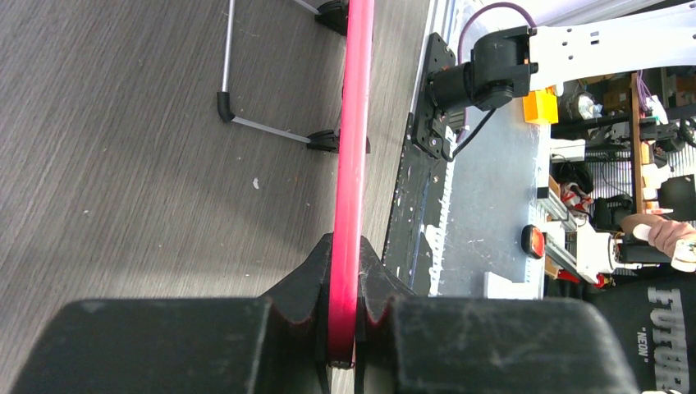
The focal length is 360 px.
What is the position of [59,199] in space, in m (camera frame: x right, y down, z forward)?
(-0.185, 0.000, 0.225)

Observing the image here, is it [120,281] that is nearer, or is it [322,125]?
[120,281]

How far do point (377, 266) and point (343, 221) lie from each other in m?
0.032

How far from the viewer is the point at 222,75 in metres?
0.310

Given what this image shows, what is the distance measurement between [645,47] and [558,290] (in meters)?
0.899

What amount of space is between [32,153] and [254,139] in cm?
15.7

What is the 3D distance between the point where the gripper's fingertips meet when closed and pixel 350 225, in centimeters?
7.2

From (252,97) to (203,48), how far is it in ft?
0.185

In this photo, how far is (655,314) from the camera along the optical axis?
0.956m

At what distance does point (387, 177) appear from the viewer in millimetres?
463

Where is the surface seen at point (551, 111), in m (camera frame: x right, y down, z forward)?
(0.510, -0.220, 0.879)

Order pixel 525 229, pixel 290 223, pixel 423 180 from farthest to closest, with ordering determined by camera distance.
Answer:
1. pixel 525 229
2. pixel 423 180
3. pixel 290 223

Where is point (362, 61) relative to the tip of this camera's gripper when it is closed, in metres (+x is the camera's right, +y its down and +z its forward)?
(0.006, -0.049, -0.068)

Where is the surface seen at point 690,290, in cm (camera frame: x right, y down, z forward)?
(90.9, 24.1, 93.1)

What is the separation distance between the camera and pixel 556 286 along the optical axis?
1.083 meters

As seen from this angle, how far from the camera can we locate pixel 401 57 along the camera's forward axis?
506 millimetres

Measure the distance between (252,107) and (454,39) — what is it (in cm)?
44.4

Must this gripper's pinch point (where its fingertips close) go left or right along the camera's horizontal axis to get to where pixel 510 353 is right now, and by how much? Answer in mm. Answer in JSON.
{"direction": "right", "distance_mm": 17}

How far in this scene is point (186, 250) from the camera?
0.279 m

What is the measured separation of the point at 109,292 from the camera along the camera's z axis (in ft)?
0.789

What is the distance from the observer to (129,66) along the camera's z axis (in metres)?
0.259

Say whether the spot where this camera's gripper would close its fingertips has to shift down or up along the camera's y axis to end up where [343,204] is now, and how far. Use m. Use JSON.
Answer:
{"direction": "up", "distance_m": 0.017}

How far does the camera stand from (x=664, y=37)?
367mm

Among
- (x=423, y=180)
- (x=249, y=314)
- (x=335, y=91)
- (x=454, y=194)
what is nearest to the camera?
(x=249, y=314)

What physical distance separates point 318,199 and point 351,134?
30.0 centimetres

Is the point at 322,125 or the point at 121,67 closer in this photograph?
the point at 121,67

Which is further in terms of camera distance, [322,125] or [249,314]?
[322,125]
